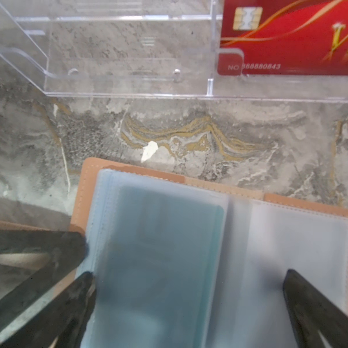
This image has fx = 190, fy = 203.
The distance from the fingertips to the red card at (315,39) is 12 cm.
